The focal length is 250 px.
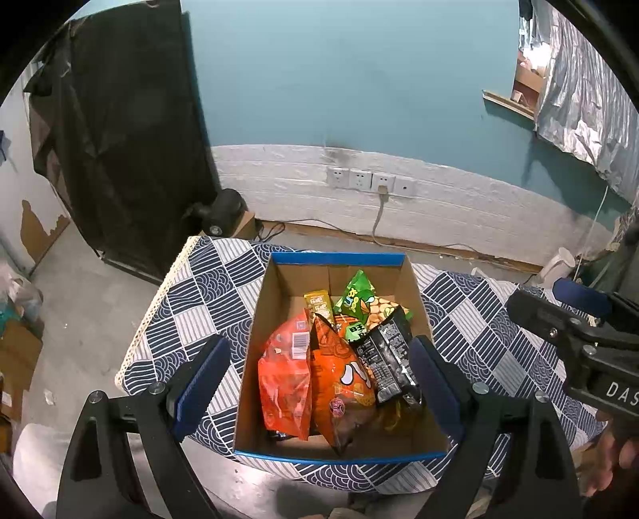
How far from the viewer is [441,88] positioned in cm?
53.1

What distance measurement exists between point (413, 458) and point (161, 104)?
103.0cm

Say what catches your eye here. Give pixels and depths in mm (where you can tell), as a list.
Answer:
- orange chip bag (340, 379): 251 mm
- open cardboard box (276, 319)
- counter (208, 279): 484 mm

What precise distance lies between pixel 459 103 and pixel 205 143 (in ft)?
3.199

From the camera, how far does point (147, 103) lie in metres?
0.493

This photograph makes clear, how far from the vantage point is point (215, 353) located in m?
0.097

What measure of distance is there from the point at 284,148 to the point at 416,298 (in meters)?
0.757

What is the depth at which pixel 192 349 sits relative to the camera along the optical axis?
38.8cm

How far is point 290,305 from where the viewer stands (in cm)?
45.2

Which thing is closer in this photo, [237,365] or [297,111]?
[237,365]

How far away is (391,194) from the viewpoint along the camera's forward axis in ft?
2.894

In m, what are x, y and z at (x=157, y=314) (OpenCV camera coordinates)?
(-0.324, 0.091, 0.412)

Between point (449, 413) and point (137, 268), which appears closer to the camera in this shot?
point (449, 413)

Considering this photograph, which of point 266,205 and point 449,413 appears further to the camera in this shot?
point 266,205

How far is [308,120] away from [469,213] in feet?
2.343

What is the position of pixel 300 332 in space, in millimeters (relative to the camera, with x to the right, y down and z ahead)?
(-20, 73, 276)

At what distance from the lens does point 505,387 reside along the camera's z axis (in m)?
0.315

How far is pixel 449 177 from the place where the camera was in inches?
29.96
